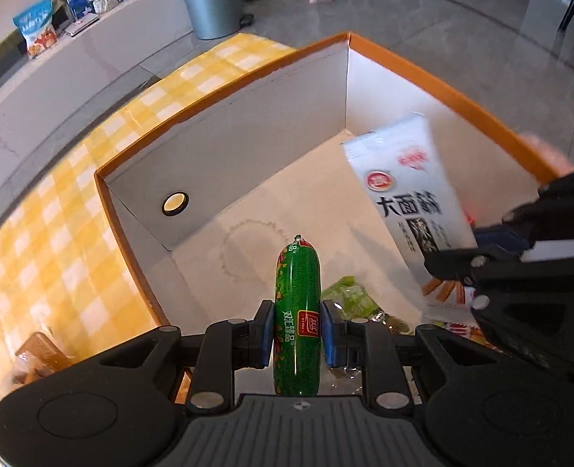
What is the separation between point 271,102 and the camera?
0.734 ft

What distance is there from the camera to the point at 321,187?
0.854 feet

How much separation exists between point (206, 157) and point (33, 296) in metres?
0.242

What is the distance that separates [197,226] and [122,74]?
4.411 ft

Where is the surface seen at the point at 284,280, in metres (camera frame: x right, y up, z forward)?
(-0.001, -0.020, 0.136)

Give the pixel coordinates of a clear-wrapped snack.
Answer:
[39, 357]

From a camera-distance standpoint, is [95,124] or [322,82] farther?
[95,124]

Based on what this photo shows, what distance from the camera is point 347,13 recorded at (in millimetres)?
1222

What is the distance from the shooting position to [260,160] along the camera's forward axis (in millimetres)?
255

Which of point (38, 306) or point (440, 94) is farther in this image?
point (38, 306)

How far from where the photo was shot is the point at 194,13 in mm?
1109

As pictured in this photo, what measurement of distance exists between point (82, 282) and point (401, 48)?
1291mm

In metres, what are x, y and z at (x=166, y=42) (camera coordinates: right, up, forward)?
(-0.577, 0.892, 1.207)

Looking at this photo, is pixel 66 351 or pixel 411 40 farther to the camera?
pixel 411 40

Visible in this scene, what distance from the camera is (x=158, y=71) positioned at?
3.752ft

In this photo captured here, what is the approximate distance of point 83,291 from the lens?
243mm

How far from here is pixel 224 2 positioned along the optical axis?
1080 millimetres

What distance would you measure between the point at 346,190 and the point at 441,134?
0.296ft
